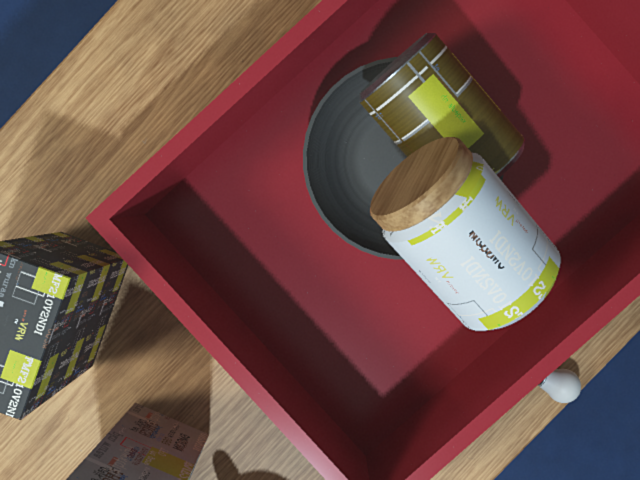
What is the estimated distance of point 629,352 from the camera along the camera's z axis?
4.893ft

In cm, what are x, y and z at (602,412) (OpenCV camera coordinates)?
(50.1, 30.6, 149.8)

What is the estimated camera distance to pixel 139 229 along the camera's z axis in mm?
646

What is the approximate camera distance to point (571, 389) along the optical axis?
68.8cm

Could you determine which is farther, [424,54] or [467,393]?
[467,393]

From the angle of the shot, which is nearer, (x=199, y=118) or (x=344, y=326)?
(x=199, y=118)

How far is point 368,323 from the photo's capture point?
711 millimetres

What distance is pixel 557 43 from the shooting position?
0.696 m

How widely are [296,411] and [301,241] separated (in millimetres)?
150

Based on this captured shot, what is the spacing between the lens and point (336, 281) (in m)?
0.709

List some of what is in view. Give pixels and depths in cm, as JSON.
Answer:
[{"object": "can", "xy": [439, 105], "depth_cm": 59.1}, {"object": "bulb", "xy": [562, 385], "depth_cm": 68.8}]

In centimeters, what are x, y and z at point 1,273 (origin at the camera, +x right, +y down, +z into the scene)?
(-20.4, 2.1, 54.2)

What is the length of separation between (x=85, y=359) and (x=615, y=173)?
1.509 feet

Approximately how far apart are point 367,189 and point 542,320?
175mm

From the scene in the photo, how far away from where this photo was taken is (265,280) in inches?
27.92

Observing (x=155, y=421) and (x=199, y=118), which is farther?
(x=155, y=421)

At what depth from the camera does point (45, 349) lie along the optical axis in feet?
1.788

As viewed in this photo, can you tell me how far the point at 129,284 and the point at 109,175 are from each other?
0.305 feet
